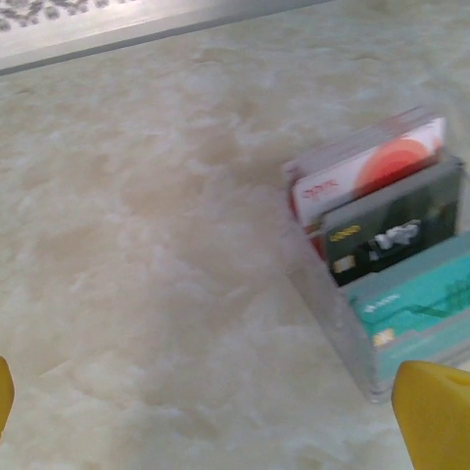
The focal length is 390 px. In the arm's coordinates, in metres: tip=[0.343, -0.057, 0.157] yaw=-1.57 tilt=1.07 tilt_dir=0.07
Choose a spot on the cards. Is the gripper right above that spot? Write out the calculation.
Cards: pixel (381, 226)
Spot straight below the gripper: (234, 450)
Gap right in the picture ≈ 0.087 m
Gap up in the picture ≈ 0.100 m
Picture right, in the arm's axes = (cos(yaw), sin(yaw)) = (cos(-1.57), sin(-1.57)) = (0.001, -1.000)
Picture up, in the arm's axes = (-sin(yaw), cos(yaw)) = (1.000, 0.001)
Move = gap right × picture right + gap up × picture up = 0.087 × (0.001, -1.000) + 0.100 × (1.000, 0.001) = (0.100, -0.087) m
Target = tip + move = (0.343, -0.057) + (0.100, -0.087) = (0.443, -0.144) m
Length of the move = √(0.100² + (-0.087)²) = 0.133 m
Lined up (within 0.02 m)? 0.133 ≥ 0.02, so no
